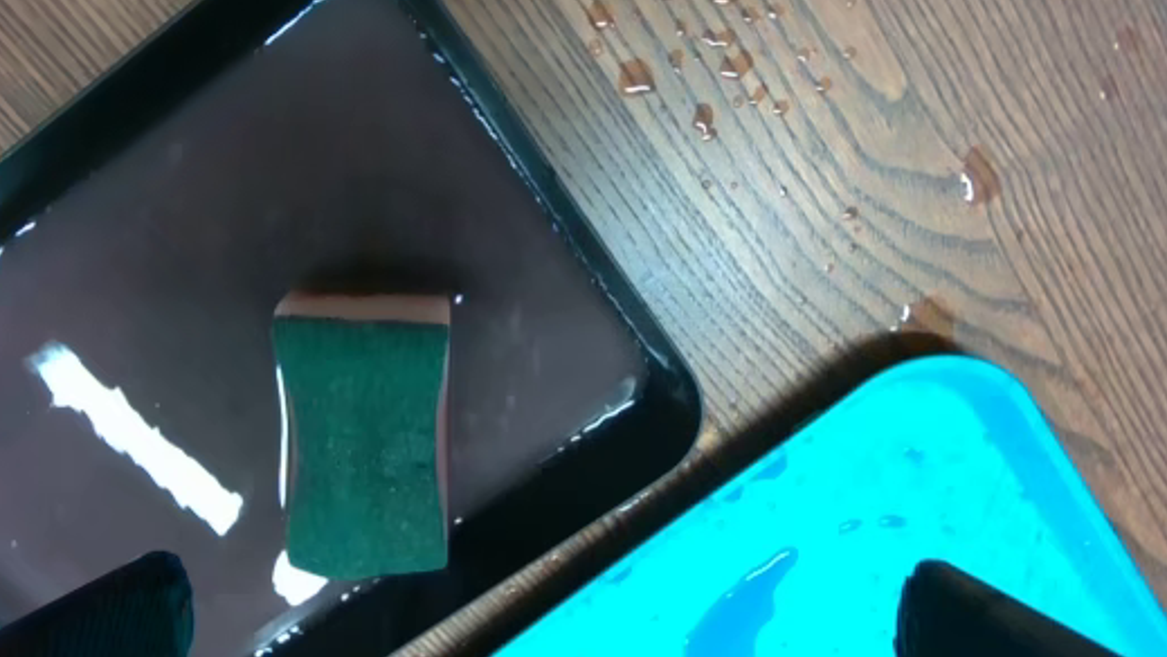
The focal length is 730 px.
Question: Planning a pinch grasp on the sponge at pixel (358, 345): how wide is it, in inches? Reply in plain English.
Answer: The sponge at pixel (358, 345) is roughly 1.8 inches across.

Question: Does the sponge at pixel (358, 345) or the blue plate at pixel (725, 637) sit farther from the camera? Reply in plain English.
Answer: Of the pair the sponge at pixel (358, 345) and the blue plate at pixel (725, 637), the one farther out is the blue plate.

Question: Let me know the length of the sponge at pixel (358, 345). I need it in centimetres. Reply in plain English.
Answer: Based on the photo, the length of the sponge at pixel (358, 345) is estimated at 9.2 centimetres.

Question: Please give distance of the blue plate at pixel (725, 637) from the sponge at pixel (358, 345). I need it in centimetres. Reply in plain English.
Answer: distance from the blue plate at pixel (725, 637) to the sponge at pixel (358, 345) is roughly 19.8 centimetres

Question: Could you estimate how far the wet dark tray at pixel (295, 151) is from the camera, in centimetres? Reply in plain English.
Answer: From the lens, the wet dark tray at pixel (295, 151) is about 23.3 centimetres away.

